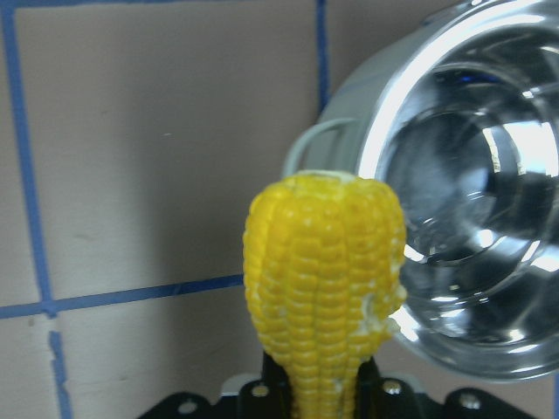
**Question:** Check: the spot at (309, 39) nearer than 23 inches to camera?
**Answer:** Yes.

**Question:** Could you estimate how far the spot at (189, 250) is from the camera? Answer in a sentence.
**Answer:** Along the camera's viewing axis, the spot at (189, 250) is 14.0 inches out.

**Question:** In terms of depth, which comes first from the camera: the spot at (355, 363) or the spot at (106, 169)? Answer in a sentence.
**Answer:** Between the spot at (355, 363) and the spot at (106, 169), the one closer to the camera is the spot at (355, 363).

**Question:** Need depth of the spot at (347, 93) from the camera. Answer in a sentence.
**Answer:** Looking through the camera, the spot at (347, 93) is about 12.2 inches away.

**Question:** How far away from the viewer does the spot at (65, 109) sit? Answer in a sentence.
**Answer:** From the lens, the spot at (65, 109) is about 12.6 inches away.

